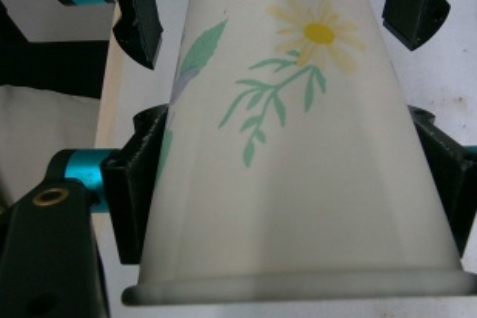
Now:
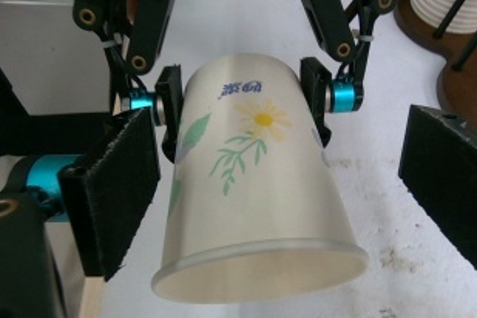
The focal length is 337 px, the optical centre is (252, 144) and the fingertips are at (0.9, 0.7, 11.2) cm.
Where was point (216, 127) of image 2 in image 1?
[236, 43]
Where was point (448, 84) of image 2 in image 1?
out of view
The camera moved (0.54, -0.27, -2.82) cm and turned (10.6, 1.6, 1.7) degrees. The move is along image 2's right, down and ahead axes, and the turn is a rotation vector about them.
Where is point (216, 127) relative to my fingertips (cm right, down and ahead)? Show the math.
In image 1: (236, 43)
Lens distortion: small
With the camera's turn undone = (236, 43) rotated by (-10.6, -1.6, -1.7) degrees = (225, 109)
Disparity in y = 109 - 127 = -18 px
Pixels from centre = 109 - 144 = -35 px
Depth = (focal length · move down - pixels from centre · move ahead) / disparity = (337 · (-0.27) - (-35) · (-2.82)) / (-18) = (-90.99 - 98.7) / (-18) = -189.69 / (-18) = 10.5 cm
Right of the camera = (x - centre x) · depth / focal length = (216 - 252) · 10.5 / 337 = -1.1 cm
Down from the camera = (y - centre y) · depth / focal length = (127 - 144) · 10.5 / 337 = -0.5 cm
From the fingertips = (right, down, depth) - fingertips = (-1.1, -0.5, 10.5) - (0.9, 0.7, 11.2) = (-2.0, -1.2, -0.7) cm
If I closed now, would that point be between the fingertips? maybe
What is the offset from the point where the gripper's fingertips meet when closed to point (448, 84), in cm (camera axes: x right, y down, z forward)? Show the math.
In image 1: out of view, so can't triangulate
Estimated depth ≈ 26.3 cm
Right of the camera ≈ 15.4 cm
Down from the camera ≈ -4.8 cm
From the fingertips = (right, down, depth) - fingertips = (15.4, -4.8, 26.3) - (0.9, 0.7, 11.2) = (14.5, -5.5, 15.1) cm
If I closed now, would that point be between the fingertips? no
